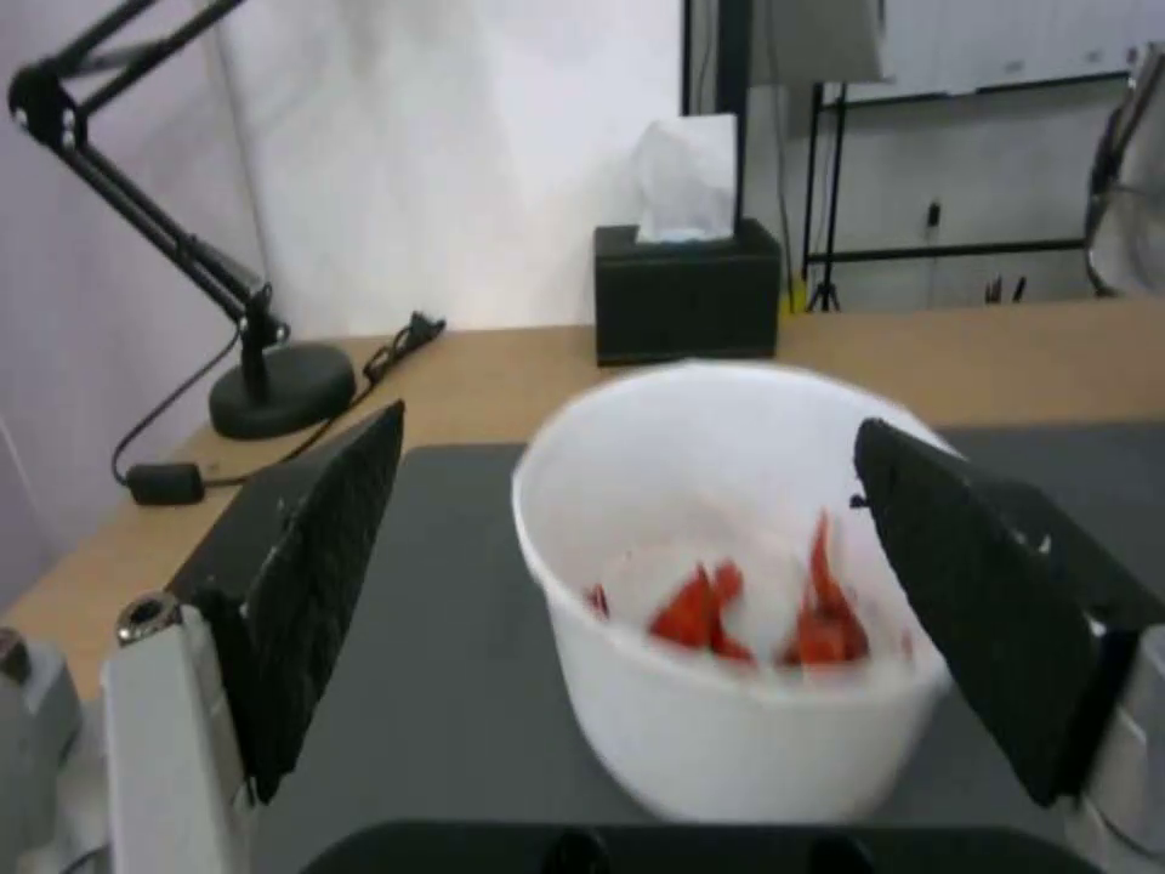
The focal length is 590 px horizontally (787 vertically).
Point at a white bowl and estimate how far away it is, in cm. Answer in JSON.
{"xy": [698, 457], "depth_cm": 39.2}
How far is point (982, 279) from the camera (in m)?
3.103
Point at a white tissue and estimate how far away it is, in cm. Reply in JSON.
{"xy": [686, 155], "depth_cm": 63.5}
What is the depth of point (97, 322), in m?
0.761
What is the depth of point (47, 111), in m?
0.523
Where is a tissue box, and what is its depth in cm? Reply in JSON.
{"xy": [669, 299], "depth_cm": 63.8}
